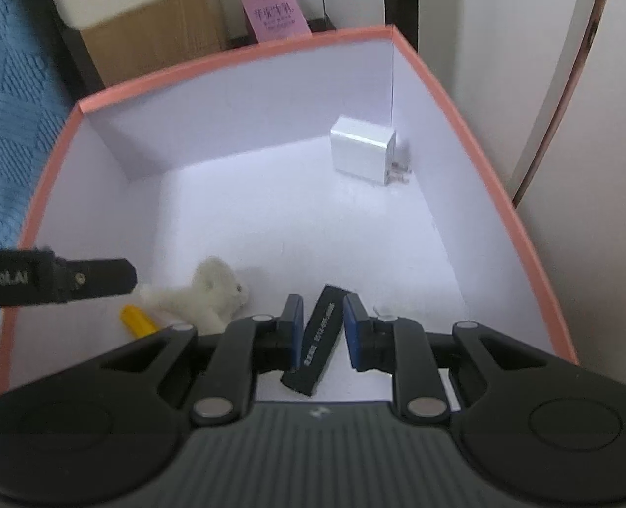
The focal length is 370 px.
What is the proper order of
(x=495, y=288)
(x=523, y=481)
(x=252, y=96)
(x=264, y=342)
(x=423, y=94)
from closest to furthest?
(x=523, y=481)
(x=264, y=342)
(x=495, y=288)
(x=423, y=94)
(x=252, y=96)

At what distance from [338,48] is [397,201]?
14.1cm

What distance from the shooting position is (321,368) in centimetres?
24.3

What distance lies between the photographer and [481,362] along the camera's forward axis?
0.071 meters

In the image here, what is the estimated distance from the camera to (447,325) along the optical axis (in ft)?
0.832

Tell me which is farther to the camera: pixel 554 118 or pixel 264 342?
pixel 554 118

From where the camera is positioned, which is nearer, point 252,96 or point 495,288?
point 495,288

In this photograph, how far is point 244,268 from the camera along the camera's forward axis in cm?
29.8

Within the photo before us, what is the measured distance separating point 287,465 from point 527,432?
3.9 centimetres

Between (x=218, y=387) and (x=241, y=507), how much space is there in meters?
0.030

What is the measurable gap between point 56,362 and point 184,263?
0.467 feet

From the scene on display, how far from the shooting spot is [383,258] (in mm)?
290

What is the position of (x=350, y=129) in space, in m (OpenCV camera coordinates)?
(0.031, -0.103, 0.289)

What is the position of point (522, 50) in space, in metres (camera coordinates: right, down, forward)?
(0.173, -0.163, 0.228)

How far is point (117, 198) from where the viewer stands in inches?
12.45

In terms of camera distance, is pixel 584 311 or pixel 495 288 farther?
pixel 584 311

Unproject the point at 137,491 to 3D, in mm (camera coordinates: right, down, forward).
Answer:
(-24, 34, 39)

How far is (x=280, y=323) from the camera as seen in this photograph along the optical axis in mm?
107

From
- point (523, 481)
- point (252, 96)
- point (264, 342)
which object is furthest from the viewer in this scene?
point (252, 96)

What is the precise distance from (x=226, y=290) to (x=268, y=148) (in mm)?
160

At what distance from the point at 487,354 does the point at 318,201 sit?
0.259 m

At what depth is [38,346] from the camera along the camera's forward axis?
0.184 metres

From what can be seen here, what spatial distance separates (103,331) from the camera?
10.03 inches
